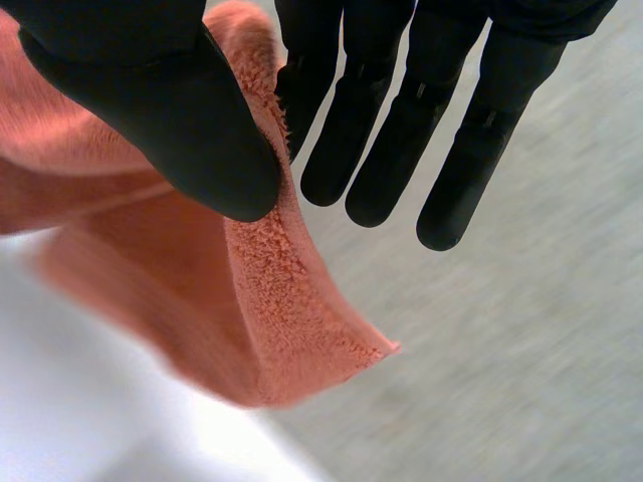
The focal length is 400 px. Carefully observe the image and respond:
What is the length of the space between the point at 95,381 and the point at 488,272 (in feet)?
1.661

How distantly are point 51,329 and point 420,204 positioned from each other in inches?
19.33

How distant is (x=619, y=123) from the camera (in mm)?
540

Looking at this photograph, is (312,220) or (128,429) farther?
(312,220)

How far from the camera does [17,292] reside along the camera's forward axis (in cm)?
45.3

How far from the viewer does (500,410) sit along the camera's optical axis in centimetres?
53.7

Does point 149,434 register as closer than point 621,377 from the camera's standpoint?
Yes

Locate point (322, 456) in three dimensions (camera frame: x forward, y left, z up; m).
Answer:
(0.571, -0.006, -0.317)

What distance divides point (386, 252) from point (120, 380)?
0.377m

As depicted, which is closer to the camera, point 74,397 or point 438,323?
point 74,397

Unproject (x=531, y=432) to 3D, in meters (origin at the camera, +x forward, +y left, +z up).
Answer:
(0.528, -0.288, -0.262)

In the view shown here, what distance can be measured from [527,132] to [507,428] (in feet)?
1.352

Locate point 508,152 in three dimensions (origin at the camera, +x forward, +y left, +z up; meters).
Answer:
(0.560, -0.271, 0.122)

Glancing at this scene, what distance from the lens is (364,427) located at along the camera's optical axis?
1.851ft

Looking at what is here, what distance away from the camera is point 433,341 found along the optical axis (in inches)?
21.95

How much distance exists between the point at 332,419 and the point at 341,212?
0.992 ft

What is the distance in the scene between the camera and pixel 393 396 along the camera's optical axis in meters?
0.561

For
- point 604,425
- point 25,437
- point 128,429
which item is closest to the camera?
point 25,437

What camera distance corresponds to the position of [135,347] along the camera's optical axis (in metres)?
0.523

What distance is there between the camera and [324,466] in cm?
56.9

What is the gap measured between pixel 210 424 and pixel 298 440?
146 mm

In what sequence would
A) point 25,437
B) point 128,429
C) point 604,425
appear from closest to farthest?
point 25,437, point 128,429, point 604,425

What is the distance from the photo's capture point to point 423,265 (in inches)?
22.34
